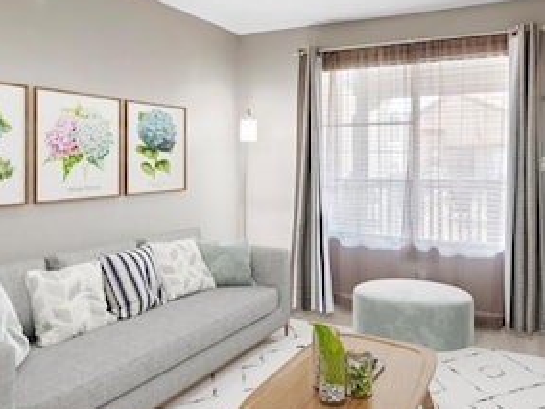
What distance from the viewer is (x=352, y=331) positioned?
149 inches

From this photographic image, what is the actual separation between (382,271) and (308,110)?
1.50 metres

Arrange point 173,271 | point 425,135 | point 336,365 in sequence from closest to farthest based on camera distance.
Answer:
point 336,365 → point 173,271 → point 425,135

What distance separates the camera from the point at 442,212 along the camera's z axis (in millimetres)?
3955

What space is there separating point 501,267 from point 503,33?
1750mm

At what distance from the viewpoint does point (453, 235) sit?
155 inches

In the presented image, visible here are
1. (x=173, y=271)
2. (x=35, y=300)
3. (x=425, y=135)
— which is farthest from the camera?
(x=425, y=135)

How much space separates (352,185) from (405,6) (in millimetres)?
1503

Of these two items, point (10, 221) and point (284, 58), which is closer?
point (10, 221)

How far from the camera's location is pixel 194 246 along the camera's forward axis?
3.53 metres

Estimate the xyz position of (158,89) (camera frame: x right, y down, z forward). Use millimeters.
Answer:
(-848, -886, 3855)

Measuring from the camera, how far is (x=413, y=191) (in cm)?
403

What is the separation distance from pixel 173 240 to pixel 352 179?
1608 mm

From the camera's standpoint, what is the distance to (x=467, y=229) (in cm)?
387

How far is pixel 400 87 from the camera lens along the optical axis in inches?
158

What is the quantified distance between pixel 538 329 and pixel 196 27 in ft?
11.6

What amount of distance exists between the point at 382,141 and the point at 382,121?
16 centimetres

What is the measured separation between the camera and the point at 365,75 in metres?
4.16

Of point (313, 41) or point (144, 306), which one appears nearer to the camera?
point (144, 306)

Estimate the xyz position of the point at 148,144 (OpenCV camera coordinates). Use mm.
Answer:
(-894, -454, 3782)

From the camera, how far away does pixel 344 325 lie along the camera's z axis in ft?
13.2

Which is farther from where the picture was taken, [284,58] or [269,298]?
[284,58]

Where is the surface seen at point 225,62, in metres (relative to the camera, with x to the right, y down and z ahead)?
(-0.41, -1.31, 4.59)
